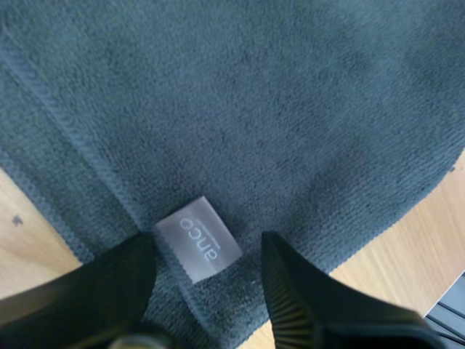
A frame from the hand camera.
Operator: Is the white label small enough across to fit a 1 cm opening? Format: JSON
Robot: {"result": false}
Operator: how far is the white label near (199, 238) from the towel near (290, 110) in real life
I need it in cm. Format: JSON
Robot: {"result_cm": 6.2}
